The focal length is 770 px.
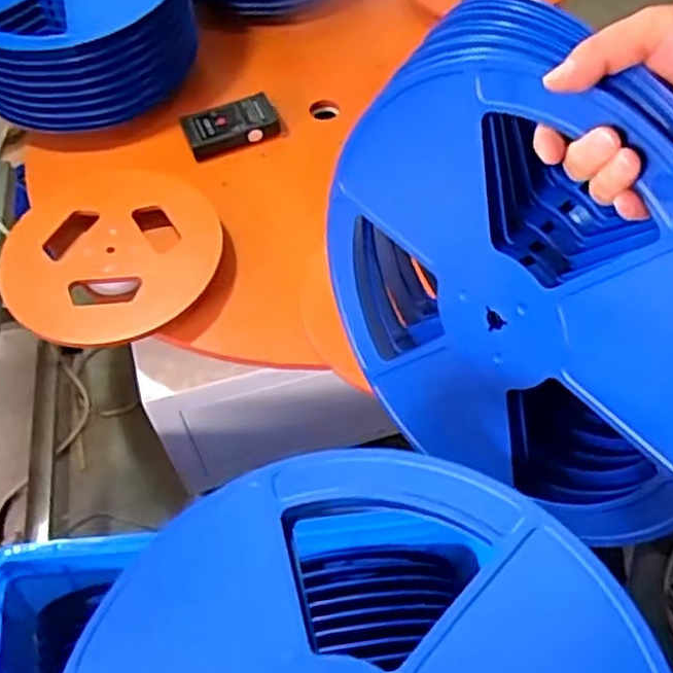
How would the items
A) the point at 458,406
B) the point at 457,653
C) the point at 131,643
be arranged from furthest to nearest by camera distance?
the point at 458,406 > the point at 131,643 > the point at 457,653

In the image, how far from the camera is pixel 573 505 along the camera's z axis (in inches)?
20.33

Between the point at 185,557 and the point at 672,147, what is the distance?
13.49 inches

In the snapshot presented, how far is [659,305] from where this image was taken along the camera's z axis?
0.419 metres

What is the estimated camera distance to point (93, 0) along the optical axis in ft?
3.333

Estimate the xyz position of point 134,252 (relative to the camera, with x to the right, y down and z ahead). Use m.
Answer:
(-0.255, -0.106, 0.959)

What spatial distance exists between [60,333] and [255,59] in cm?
61.1

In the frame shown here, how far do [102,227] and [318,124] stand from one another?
14.19 inches

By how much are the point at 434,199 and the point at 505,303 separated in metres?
0.084

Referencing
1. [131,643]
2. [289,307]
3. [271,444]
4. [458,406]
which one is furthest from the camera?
[271,444]

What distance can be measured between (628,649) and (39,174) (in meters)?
0.938

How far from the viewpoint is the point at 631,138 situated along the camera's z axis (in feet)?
1.275

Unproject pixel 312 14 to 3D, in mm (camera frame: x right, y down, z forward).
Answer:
(-40, -529, 1261)

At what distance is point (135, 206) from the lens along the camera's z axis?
1.000 metres

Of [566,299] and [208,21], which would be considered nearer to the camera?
[566,299]

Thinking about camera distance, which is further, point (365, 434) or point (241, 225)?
point (365, 434)

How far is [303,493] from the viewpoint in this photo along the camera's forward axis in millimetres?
450

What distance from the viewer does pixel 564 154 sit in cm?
41.7

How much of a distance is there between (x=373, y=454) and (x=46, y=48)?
32.17 inches

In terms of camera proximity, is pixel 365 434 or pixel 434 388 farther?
pixel 365 434

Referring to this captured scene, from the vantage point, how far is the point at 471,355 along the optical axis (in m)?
0.536

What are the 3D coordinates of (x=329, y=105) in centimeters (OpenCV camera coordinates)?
(-1.0, -34.6, 115.0)

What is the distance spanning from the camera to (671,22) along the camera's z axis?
0.373m
